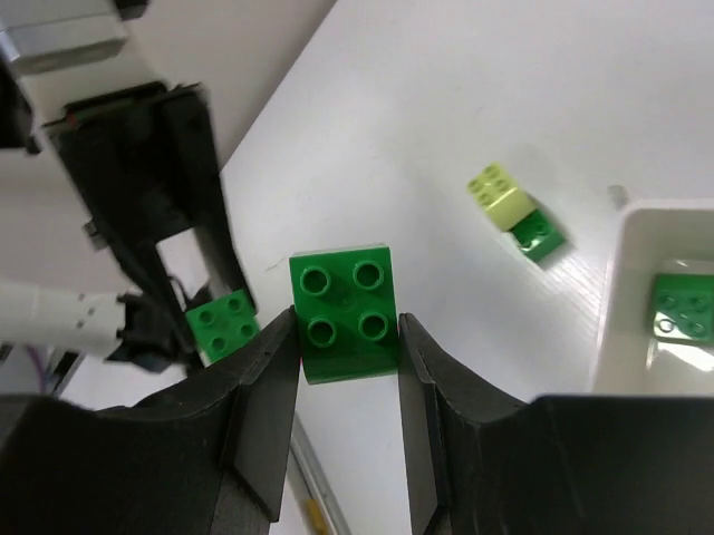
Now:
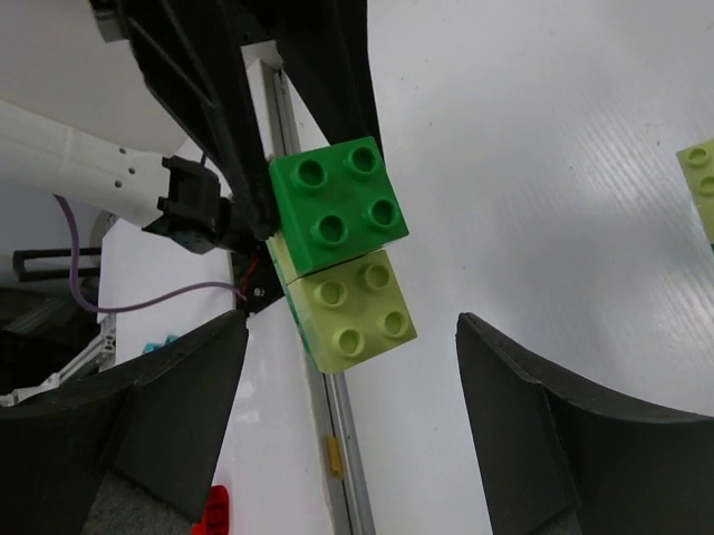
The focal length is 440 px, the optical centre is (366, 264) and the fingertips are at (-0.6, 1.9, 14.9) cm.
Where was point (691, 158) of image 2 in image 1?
[472, 186]
